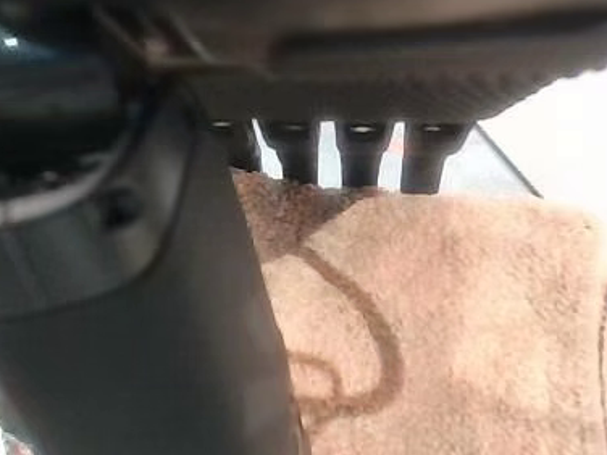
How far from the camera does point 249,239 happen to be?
0.067 m

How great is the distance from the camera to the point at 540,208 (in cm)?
14.9

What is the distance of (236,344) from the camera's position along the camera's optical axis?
62 mm

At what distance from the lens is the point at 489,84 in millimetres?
64

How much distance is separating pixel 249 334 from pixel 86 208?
0.089 feet

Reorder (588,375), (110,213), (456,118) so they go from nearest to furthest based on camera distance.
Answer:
(110,213) → (456,118) → (588,375)

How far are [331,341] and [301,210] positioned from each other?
43 millimetres

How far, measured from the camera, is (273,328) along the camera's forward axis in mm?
72

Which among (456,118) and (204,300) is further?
(456,118)

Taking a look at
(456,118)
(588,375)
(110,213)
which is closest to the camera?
(110,213)

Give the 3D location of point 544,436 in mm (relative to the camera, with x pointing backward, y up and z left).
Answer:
(-118, -52, -60)

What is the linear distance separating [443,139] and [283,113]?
0.284 ft

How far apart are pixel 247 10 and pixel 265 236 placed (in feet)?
0.335

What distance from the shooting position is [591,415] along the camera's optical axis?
0.393ft

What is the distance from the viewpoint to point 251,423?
0.066m

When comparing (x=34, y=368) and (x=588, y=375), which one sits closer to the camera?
(x=34, y=368)

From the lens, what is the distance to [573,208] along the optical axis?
0.149m

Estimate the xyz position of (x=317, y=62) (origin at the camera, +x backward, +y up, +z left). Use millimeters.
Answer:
(-55, 19, -2)

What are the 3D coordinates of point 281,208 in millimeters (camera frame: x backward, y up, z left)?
(-153, 6, 7)

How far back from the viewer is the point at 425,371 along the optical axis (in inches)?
5.00

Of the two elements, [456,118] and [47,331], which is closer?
[47,331]

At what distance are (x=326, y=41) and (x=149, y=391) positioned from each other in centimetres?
4.4
